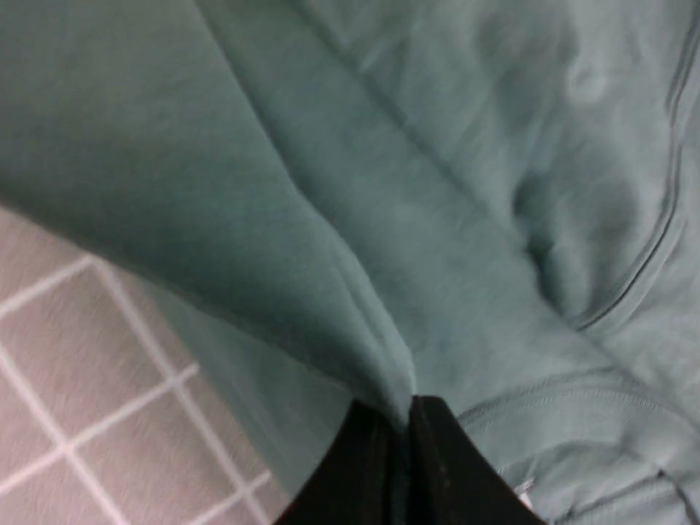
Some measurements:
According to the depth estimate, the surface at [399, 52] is 22.7 centimeters from the camera.
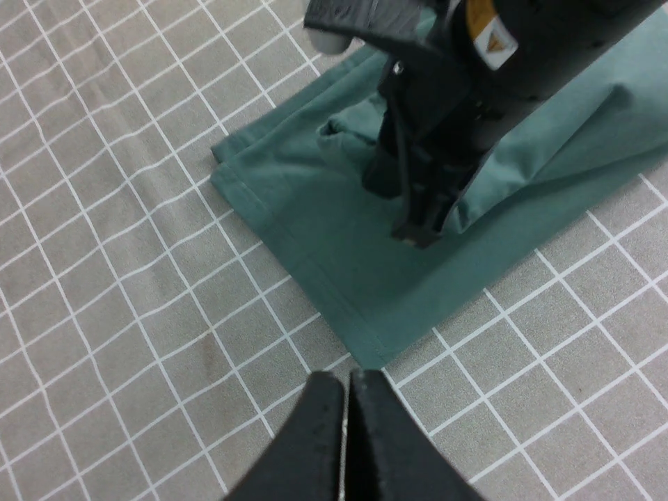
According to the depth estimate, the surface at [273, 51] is 56.3 centimeters from the camera.
